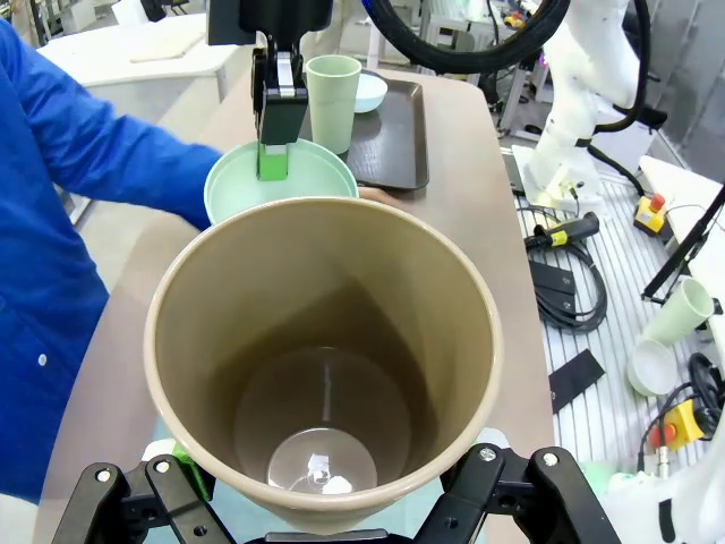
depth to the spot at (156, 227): 58.9 centimeters
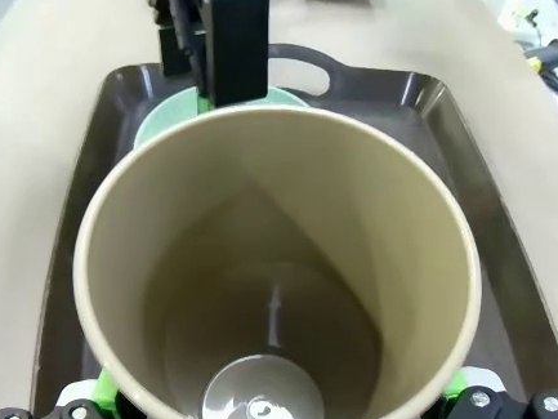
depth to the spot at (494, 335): 26.1 centimeters
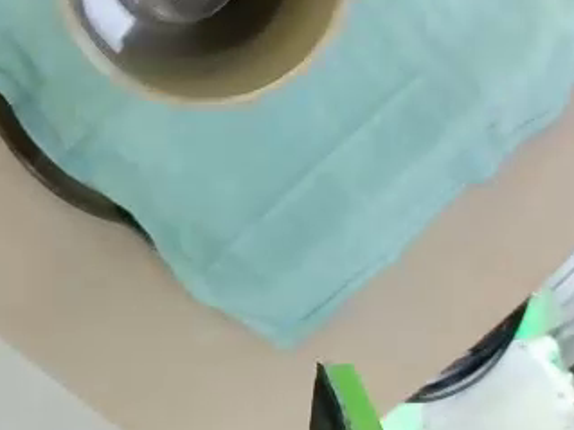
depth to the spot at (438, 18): 35.8 centimeters
